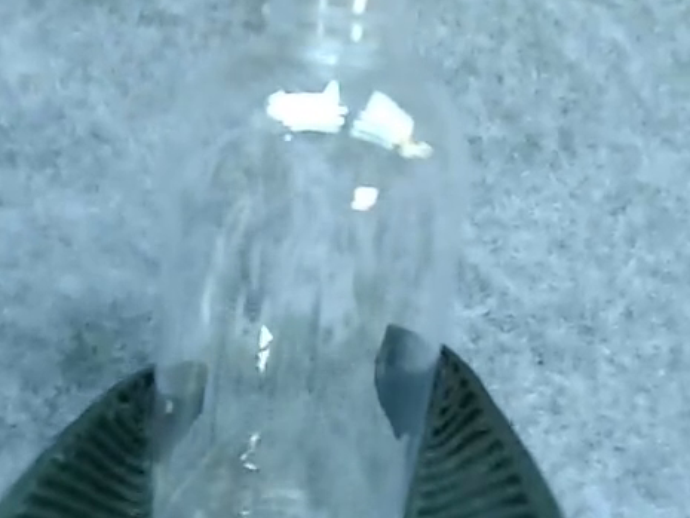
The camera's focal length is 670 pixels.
Point 31,49 has a depth from the camera of 5.3 inches.
Seen from the camera, point 64,514 lies at a depth of 3.3 inches.
The estimated depth of point 669,429 from the camera is 6.0 inches.
The distance from the camera to point 21,453 is 4.9 inches.
